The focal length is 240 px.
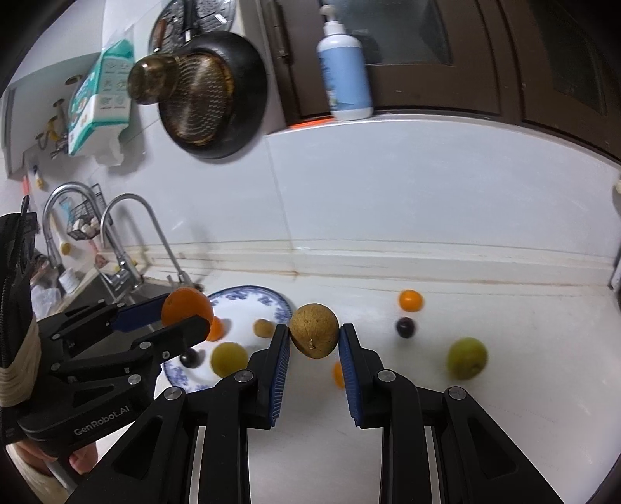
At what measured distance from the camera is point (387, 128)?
0.26m

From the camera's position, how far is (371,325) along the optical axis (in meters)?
0.31

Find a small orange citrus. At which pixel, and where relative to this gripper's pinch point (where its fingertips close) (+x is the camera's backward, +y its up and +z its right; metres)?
(411, 301), offset (-0.174, -0.010, 0.130)

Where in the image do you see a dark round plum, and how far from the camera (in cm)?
(406, 327), 27.3 cm

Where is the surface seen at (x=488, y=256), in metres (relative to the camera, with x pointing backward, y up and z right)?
(-0.306, 0.016, 0.276)

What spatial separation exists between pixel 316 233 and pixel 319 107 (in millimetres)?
212

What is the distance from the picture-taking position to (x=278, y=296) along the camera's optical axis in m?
0.37

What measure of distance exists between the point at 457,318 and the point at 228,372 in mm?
308

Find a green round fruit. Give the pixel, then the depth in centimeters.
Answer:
[466,358], 19.6 centimeters

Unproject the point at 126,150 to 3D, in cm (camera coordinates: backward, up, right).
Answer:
(-39.4, 28.2, -45.6)

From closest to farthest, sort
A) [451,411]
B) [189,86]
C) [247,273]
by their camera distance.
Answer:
[451,411] → [189,86] → [247,273]

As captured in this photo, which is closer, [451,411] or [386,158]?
[451,411]

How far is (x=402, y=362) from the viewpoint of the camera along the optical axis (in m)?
0.26

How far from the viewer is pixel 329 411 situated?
223 mm

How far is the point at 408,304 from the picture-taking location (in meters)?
0.30

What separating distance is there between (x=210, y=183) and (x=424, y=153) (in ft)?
1.17

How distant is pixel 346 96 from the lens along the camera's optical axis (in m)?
0.26

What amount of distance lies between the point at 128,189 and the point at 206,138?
375 mm

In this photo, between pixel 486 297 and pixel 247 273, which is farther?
pixel 247 273

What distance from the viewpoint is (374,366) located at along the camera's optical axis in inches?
3.28
